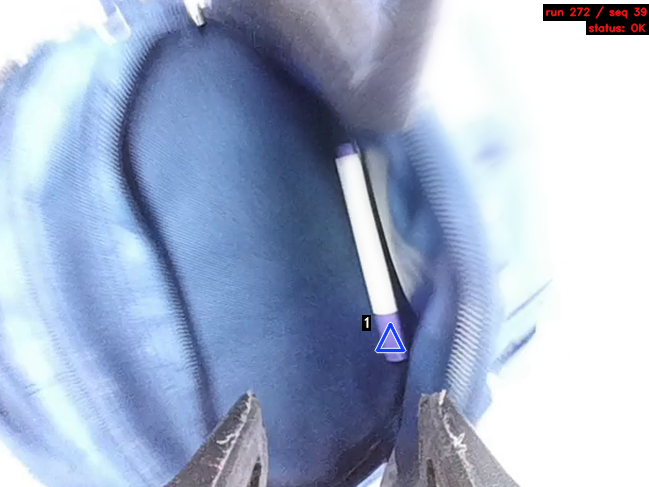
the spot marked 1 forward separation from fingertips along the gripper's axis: 10.5 cm.
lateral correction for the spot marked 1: Right.
